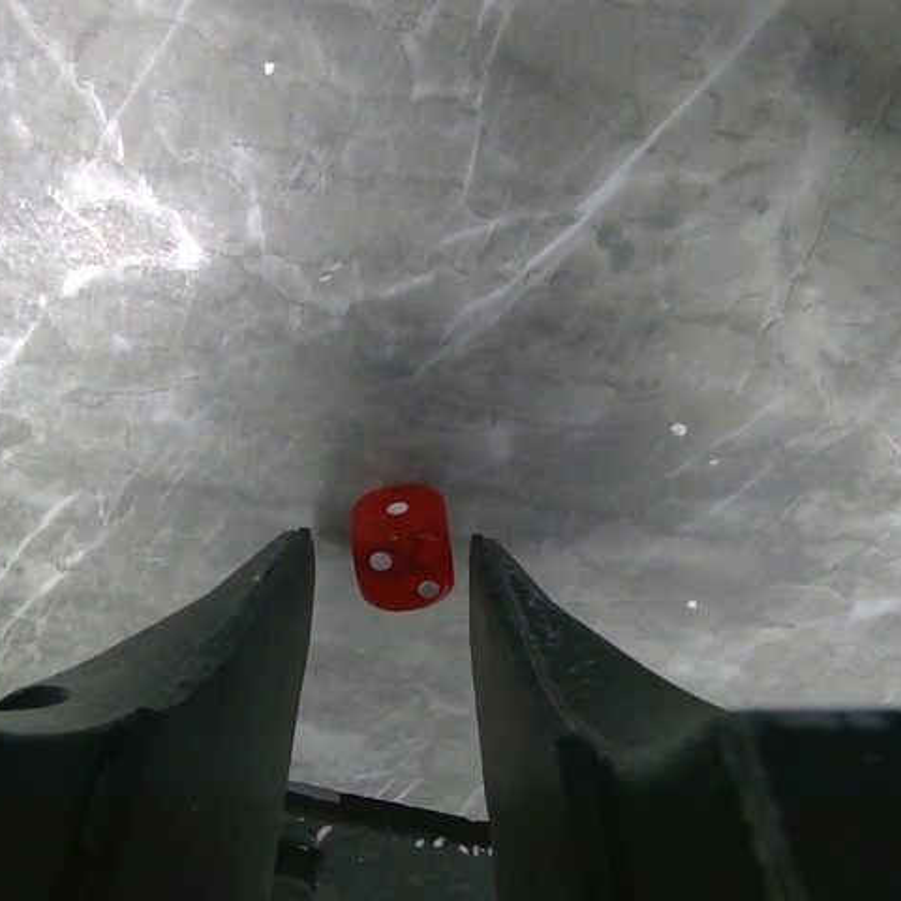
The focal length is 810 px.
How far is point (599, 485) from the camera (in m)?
0.159
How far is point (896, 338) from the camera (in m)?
0.147
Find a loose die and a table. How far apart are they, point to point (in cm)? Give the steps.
Loose die: pixel (402, 545), depth ≈ 14.7 cm
Table: pixel (4, 282), depth ≈ 13.2 cm
Difference in the image plane ≈ 7.9 cm
Depth difference = 14.7 − 13.2 = 1.5 cm
Total distance = √(difference in the image plane² + depth difference²) = √(7.9² + 1.5²) = 8.0 cm
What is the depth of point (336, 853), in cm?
20.9
